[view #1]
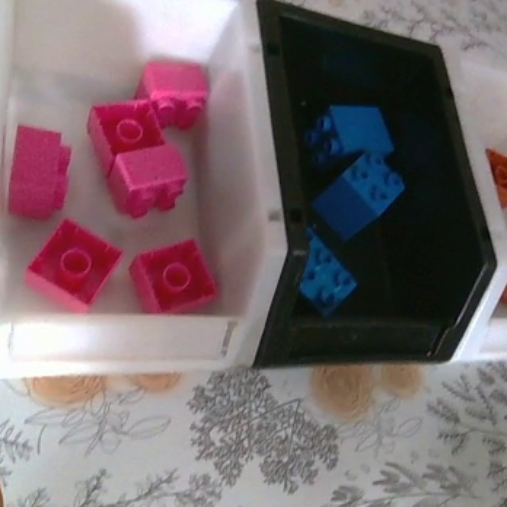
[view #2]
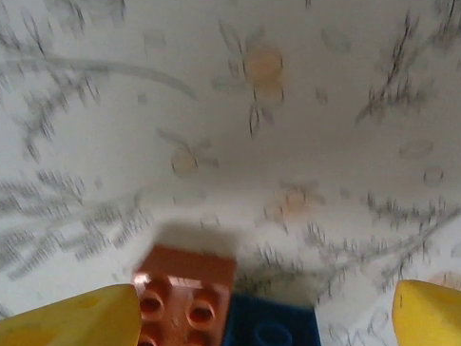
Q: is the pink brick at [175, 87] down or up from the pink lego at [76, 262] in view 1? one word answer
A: up
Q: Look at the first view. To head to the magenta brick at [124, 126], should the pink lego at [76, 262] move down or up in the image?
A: up
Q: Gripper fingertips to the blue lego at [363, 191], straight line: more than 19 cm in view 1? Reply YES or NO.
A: YES
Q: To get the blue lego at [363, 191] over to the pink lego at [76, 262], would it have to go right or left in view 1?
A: left
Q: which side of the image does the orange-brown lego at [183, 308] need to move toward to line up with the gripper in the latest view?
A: right
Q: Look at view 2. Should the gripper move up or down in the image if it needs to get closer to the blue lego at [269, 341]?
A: down
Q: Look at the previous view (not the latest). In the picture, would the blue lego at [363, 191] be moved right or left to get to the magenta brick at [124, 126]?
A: left
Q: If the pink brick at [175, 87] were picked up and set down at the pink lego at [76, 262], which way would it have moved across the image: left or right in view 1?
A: left
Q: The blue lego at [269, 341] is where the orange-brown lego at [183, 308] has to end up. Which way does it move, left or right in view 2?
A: right
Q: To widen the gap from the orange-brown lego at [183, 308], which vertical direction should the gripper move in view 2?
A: up
